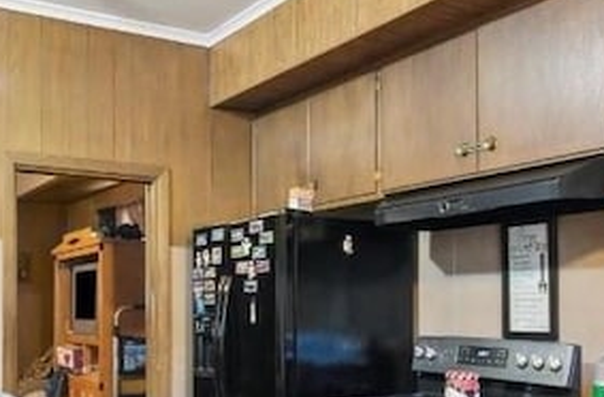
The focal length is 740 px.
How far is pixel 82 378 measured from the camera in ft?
18.4

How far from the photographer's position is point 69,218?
7351 millimetres

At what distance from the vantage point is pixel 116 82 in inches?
150

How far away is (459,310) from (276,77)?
136 centimetres

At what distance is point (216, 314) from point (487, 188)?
1409 mm

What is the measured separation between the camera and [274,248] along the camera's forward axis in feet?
10.6

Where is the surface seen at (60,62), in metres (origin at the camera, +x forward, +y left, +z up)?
(3.62, 1.20, 0.68)

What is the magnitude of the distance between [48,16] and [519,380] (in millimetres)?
2680

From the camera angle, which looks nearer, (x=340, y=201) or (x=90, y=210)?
(x=340, y=201)

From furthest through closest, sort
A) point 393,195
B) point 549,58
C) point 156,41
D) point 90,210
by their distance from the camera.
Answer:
point 90,210
point 156,41
point 393,195
point 549,58

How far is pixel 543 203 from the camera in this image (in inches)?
104

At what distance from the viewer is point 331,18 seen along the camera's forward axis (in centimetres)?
328

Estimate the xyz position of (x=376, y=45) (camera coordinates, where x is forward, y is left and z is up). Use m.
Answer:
(3.26, -0.28, 0.62)

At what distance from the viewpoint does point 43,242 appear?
23.7ft

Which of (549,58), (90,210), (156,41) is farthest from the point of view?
(90,210)

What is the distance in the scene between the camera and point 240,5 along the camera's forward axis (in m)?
3.76

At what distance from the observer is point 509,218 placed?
315 centimetres

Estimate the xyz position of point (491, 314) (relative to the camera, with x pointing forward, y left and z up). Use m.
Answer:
(3.23, -0.76, -0.49)

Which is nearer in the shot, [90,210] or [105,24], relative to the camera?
[105,24]

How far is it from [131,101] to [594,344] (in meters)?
2.40

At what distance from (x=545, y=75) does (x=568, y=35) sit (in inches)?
5.4

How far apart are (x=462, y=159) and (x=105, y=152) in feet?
5.76

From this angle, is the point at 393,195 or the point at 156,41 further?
the point at 156,41
